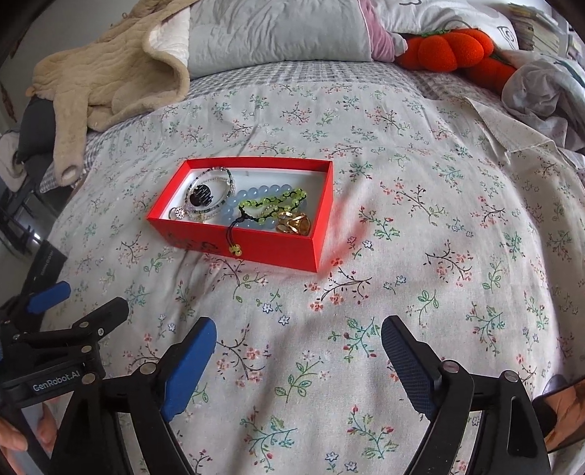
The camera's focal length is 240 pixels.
Straight-line distance, the surface at x=469, y=250 to the surface at x=191, y=280: eleven inches.
Straight-line distance, the surface at x=384, y=297 to the surface at x=373, y=355: two inches.
Straight-line distance, the surface at x=328, y=275 to the surface at x=371, y=134: ten inches.
In this image, the depth of the surface at x=191, y=280 is roughly nine inches.
The depth of the surface at x=371, y=134 is fourteen inches.
The distance between the camera and the surface at x=469, y=250 comes out to eight inches.
Ranking the surface at x=149, y=91 and the surface at x=328, y=275 by depth, the farther comes out as the surface at x=149, y=91.
Along the camera's viewing axis, the surface at x=373, y=355 is six inches out.
